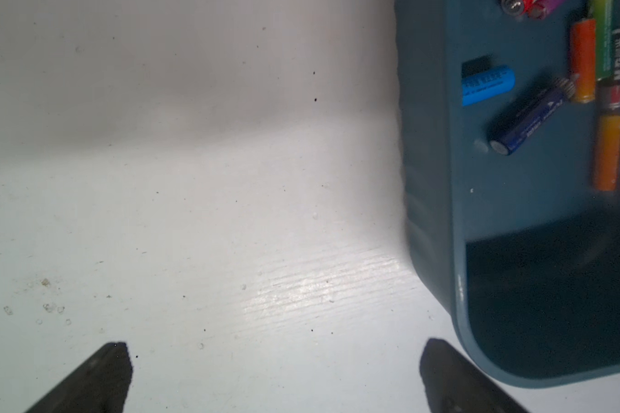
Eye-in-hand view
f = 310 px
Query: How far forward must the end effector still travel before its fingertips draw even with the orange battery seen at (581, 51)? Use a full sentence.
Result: Measured along the approach axis, the fingertips are short of the orange battery seen at (581, 51) by 121 mm.
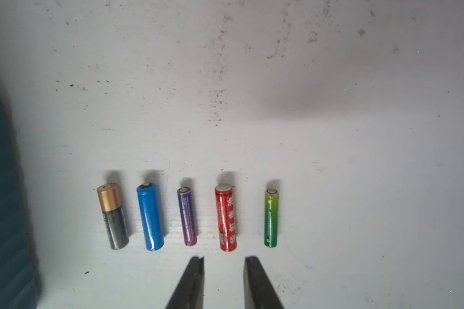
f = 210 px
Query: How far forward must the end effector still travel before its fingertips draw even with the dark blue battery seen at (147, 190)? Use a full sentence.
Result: Measured along the approach axis, the fingertips are short of the dark blue battery seen at (147, 190) by 63 mm.
